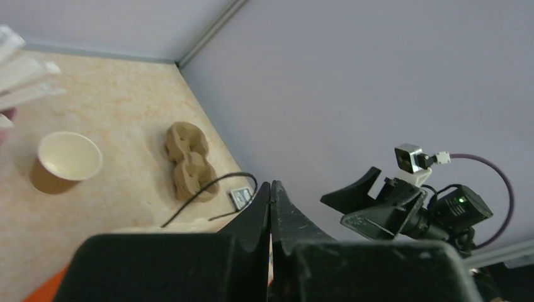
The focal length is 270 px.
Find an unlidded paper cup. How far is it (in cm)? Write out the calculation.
Location: (67, 163)
Edge pixels: (48, 134), (75, 184)
Apparent size = sqrt((75 - 48)^2 + (184 - 134)^2) = 57 px
True size: about 8.8 cm
Depth = focal length * true size / apparent size = 270 * 8.8 / 57 = 41.7 cm
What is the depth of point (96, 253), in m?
0.03
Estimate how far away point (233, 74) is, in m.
0.94
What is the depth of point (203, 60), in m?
0.98
